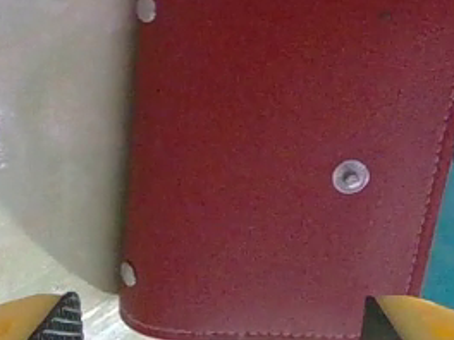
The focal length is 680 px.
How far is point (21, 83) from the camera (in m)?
0.149
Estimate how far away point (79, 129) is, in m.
0.166
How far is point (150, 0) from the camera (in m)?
0.159
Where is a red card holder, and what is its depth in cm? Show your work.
Location: (305, 83)
Edge pixels: (132, 136), (451, 154)
Apparent size = sqrt((451 - 132)^2 + (154 - 136)^2) = 320 px
Actual size ≈ 8.0 cm
Depth = focal length * actual size / apparent size = 680 * 8.0 / 320 = 17.0 cm
